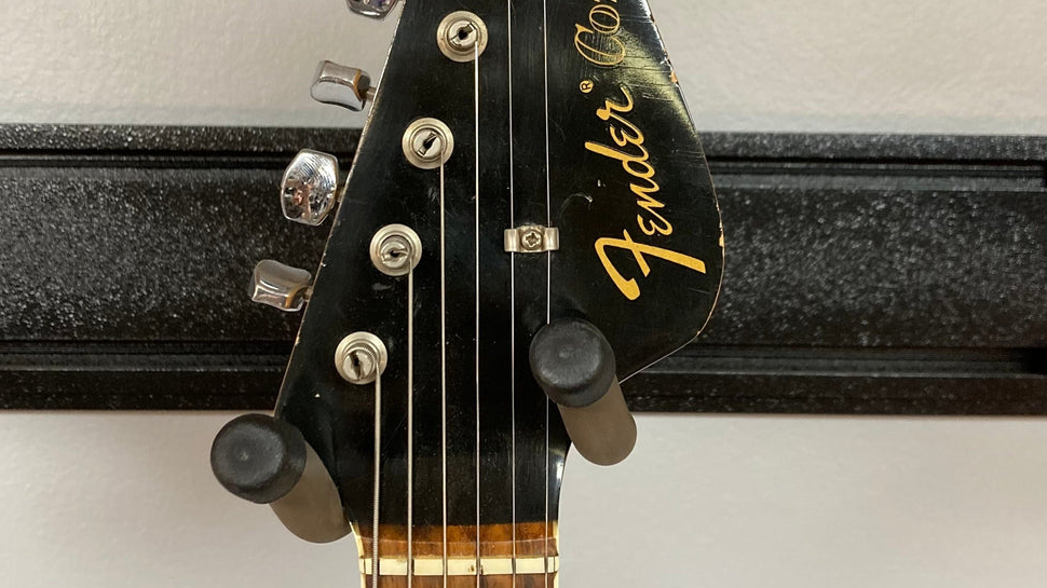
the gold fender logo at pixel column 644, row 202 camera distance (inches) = 11
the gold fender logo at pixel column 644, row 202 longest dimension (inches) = 2
